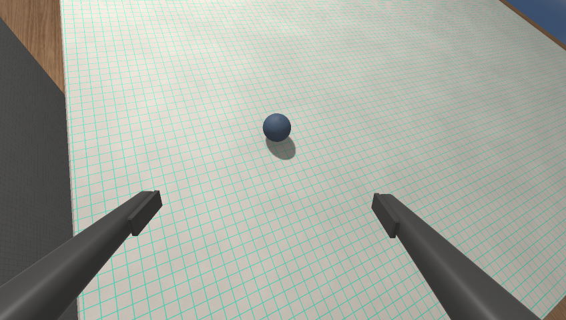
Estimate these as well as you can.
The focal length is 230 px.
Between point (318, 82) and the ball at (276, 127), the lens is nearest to the ball at (276, 127).
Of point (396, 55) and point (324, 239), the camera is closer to point (324, 239).
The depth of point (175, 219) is 17.7 cm.
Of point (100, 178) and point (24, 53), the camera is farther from point (24, 53).
